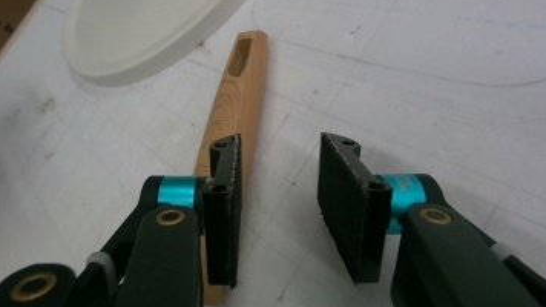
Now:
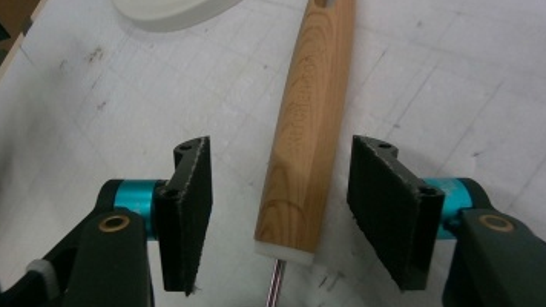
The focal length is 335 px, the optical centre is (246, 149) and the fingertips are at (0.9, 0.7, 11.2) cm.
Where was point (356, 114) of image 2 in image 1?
[262, 172]
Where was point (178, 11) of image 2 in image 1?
[121, 69]
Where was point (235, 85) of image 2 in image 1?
[166, 140]
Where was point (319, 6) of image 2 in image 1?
[233, 75]
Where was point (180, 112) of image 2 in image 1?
[117, 165]
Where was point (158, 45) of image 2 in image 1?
[104, 99]
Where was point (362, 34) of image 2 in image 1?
[271, 98]
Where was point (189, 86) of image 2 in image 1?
[127, 140]
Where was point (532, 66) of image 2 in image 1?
[396, 134]
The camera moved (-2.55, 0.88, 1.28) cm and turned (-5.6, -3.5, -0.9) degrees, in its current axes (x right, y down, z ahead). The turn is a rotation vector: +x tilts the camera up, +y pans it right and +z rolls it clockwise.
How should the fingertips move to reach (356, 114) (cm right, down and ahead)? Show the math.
Match in image 1: (262, 172)
Lens distortion: small
With the camera's turn undone = (262, 172) rotated by (5.6, 3.5, 0.9) degrees = (282, 140)
Parallax in x = 282 - 356 = -74 px
Pixels from centre = 282 - 246 = 36 px
Depth = (focal length * move right - pixels from centre * move ahead) / parallax = (335 * (-2.55) - 36 * 1.28) / (-74) = (-854.25 - 46.08) / (-74) = -900.33 / (-74) = 12.2 cm
Right of the camera = (x - centre x) * depth / focal length = (356 - 246) * 12.2 / 335 = 4.0 cm
Down from the camera = (y - centre y) * depth / focal length = (114 - 149) * 12.2 / 335 = -1.3 cm
Offset = (right, down, depth) - fingertips = (4.0, -1.3, 12.2) - (0.9, 0.7, 11.2) = (3.1, -2.0, 1.0) cm
Between the fingers? no
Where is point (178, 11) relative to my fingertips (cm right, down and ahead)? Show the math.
Match in image 1: (121, 69)
Lens distortion: small
With the camera's turn undone = (121, 69) rotated by (5.6, 3.5, 0.9) degrees = (142, 34)
Parallax in x = 142 - 178 = -36 px
Pixels from centre = 142 - 246 = -104 px
Depth = (focal length * move right - pixels from centre * move ahead) / parallax = (335 * (-2.55) - (-104) * 1.28) / (-36) = (-854.25 - (-133.12)) / (-36) = -721.13 / (-36) = 20.0 cm
Right of the camera = (x - centre x) * depth / focal length = (178 - 246) * 20.0 / 335 = -4.1 cm
Down from the camera = (y - centre y) * depth / focal length = (11 - 149) * 20.0 / 335 = -8.2 cm
Offset = (right, down, depth) - fingertips = (-4.1, -8.2, 20.0) - (0.9, 0.7, 11.2) = (-5.0, -8.9, 8.8) cm
Between the fingers? no
